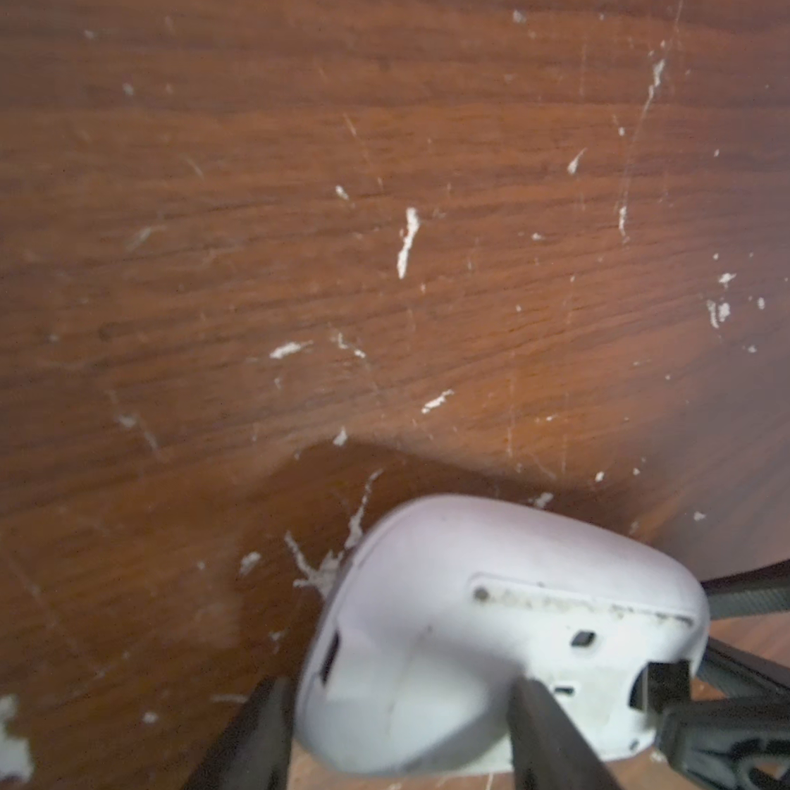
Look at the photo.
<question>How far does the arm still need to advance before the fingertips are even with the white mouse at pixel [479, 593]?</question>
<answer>approx. 0.005 meters</answer>
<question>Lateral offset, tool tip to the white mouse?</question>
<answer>right: 0.017 meters</answer>
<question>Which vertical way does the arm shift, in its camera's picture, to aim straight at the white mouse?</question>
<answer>up</answer>
